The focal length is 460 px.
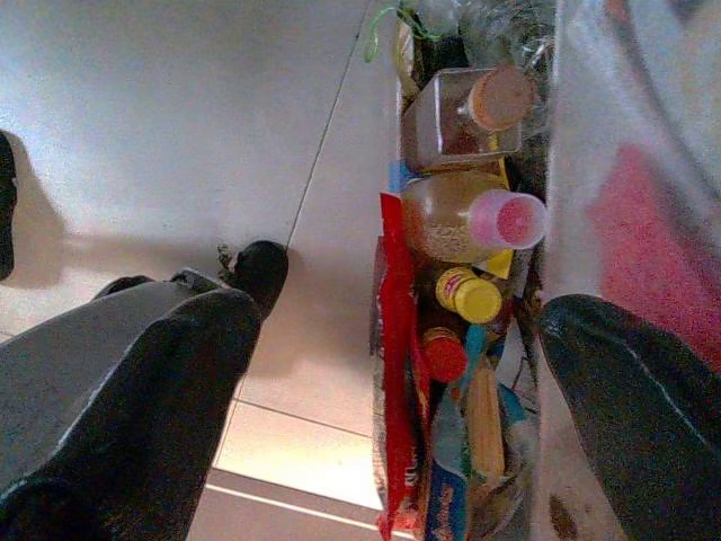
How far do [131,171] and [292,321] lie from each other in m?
0.30

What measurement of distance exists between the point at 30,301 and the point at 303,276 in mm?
374

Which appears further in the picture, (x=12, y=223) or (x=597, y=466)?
(x=12, y=223)

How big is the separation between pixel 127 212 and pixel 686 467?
2.129 feet

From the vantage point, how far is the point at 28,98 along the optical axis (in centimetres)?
56.5

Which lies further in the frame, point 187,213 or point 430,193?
point 187,213

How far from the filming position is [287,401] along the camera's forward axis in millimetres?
694

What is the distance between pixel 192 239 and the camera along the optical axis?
2.001ft

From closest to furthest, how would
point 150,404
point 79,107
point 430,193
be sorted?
point 150,404 → point 430,193 → point 79,107

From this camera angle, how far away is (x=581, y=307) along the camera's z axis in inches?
3.53

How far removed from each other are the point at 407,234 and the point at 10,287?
0.58 meters

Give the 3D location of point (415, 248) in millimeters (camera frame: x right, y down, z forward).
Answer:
(44, -14, 371)

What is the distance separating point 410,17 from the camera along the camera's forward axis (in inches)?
19.51

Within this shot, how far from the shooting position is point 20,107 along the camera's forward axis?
567 mm

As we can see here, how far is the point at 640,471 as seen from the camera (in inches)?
2.77

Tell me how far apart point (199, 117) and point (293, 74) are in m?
0.13

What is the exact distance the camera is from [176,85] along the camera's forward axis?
570 mm

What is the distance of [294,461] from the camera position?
723 mm

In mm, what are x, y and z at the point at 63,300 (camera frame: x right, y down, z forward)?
(-409, 48, 624)

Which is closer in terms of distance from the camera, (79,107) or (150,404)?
(150,404)

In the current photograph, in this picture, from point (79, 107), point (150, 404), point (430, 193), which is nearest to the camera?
point (150, 404)

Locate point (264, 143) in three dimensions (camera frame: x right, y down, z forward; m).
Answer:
(-0.125, -0.157, 0.591)

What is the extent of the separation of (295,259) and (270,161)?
0.14 m
